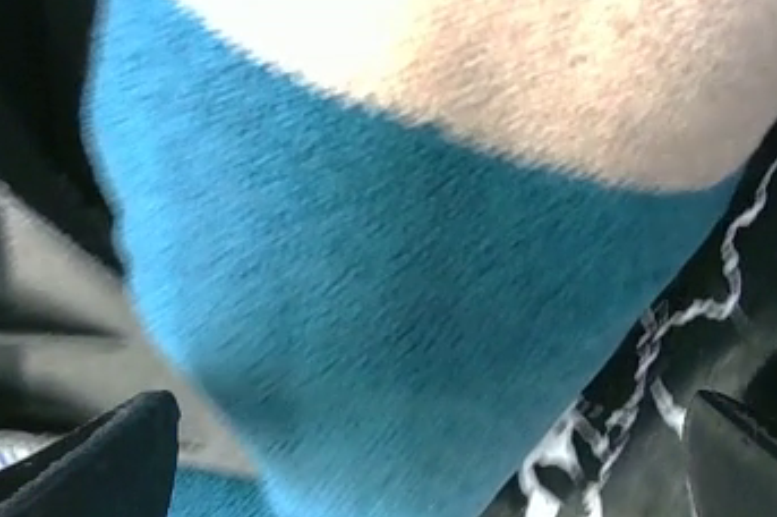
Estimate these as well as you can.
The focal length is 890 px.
Query: How much space is there between your fingertips and the towel located at (463, 19)? No need to be exact.
Result: 7 centimetres
